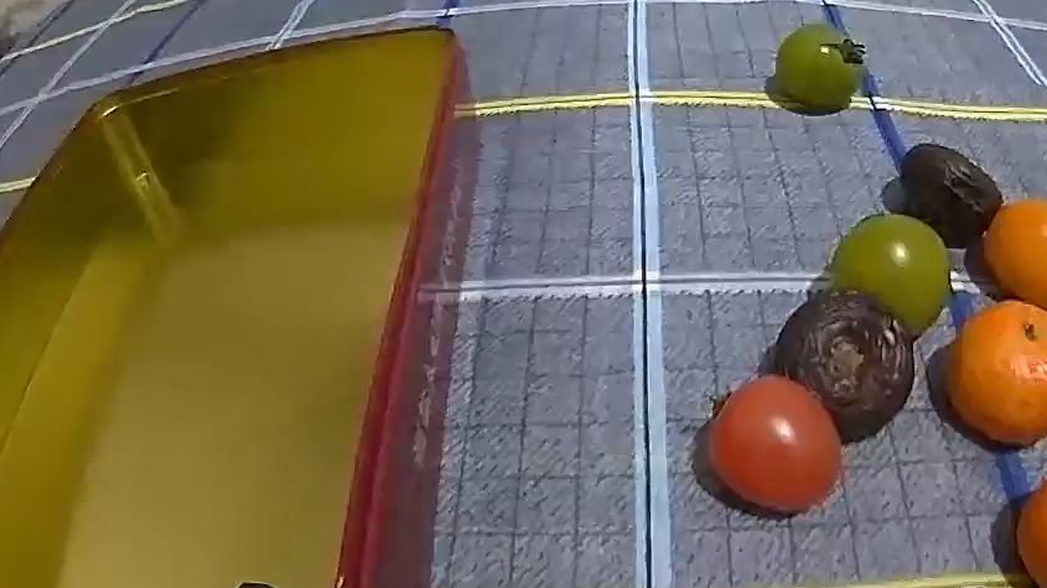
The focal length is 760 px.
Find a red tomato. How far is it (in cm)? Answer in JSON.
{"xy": [776, 446], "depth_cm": 17.5}
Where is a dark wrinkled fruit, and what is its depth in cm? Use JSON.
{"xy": [844, 344], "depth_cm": 19.6}
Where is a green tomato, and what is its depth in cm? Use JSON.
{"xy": [892, 255], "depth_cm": 20.5}
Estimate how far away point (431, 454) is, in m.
0.199
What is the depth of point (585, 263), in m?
0.254
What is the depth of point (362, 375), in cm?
22.8
